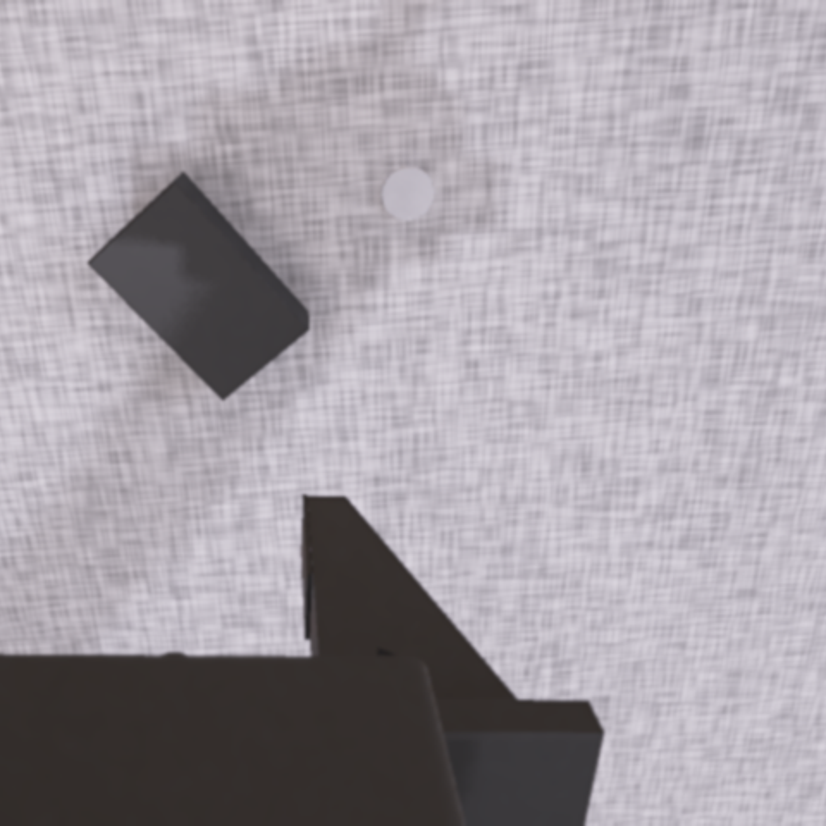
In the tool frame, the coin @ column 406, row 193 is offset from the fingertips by 76 mm to the right, 30 mm up and 194 mm forward.
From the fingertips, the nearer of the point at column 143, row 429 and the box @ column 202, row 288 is the box @ column 202, row 288.
